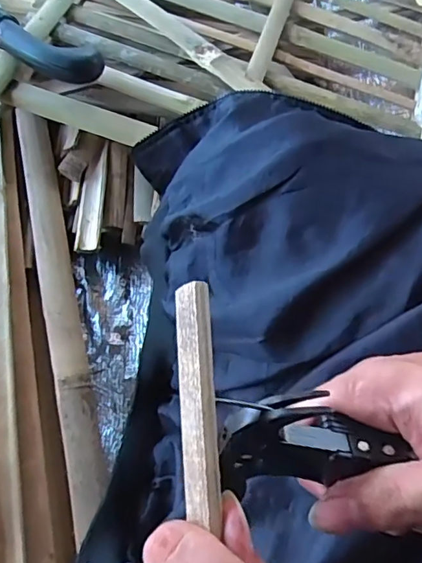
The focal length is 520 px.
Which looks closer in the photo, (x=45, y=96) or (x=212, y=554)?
(x=212, y=554)

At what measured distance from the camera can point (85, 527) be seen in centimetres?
42.9

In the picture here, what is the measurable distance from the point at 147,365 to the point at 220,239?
0.475 feet

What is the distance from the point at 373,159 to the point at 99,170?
0.297m

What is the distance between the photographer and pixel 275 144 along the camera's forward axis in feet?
1.328

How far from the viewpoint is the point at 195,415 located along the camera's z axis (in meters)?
0.181

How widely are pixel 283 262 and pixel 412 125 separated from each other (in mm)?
321

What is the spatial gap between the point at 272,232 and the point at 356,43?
1.294ft

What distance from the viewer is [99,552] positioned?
413mm

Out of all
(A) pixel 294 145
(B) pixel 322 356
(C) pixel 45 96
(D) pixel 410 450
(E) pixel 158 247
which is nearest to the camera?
(D) pixel 410 450

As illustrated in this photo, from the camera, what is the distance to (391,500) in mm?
204

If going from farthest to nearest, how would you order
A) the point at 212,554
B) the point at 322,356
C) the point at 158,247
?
the point at 158,247, the point at 322,356, the point at 212,554

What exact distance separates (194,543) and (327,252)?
0.236m

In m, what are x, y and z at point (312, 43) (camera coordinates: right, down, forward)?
(0.125, -0.293, 0.622)

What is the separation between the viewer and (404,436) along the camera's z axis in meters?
0.216

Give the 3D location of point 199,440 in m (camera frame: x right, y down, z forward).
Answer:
(-0.004, 0.053, 0.179)

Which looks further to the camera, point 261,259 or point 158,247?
point 158,247

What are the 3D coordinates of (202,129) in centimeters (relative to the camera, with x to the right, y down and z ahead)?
(-0.8, -15.3, 51.1)

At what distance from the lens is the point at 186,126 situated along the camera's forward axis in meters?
0.511

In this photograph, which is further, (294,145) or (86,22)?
(86,22)

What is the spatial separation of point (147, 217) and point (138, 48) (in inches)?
7.73

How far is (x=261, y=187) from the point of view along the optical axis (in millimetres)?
393

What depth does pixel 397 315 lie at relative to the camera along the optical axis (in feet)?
1.120
